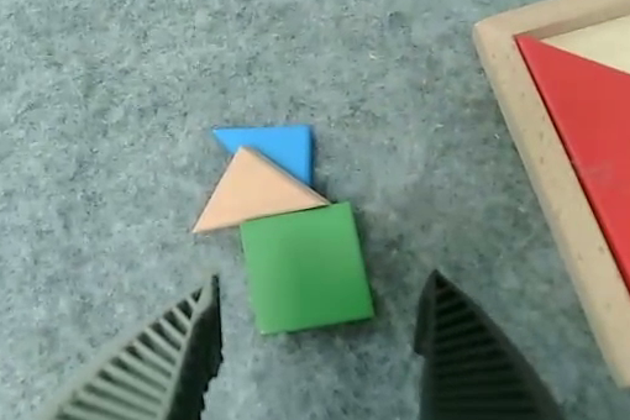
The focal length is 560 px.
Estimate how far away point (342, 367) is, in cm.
15.4
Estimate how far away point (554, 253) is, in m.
0.152
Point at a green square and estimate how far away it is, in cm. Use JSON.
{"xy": [306, 269], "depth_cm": 15.1}
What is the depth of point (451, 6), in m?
0.179
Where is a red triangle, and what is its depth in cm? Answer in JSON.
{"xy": [614, 117], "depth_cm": 15.6}
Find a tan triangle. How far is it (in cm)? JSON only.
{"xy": [253, 189], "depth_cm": 15.9}
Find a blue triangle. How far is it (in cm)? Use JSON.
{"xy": [287, 146], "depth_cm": 17.0}
